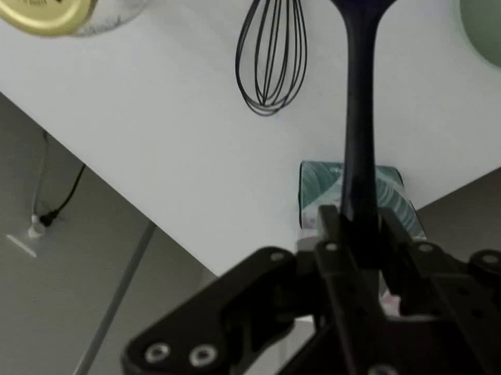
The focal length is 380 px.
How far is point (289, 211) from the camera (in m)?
0.495
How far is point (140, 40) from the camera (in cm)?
38.3
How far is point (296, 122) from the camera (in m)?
0.426
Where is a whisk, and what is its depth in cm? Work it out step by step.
Position in the image: (282, 69)
Endpoints: (235, 58), (306, 58)
Size in pixels = 306 - 235 = 71 px
Physical size ≈ 7.1 cm
Depth = focal length · physical size / size in pixels = 380 · 7.1 / 71 = 38.0 cm
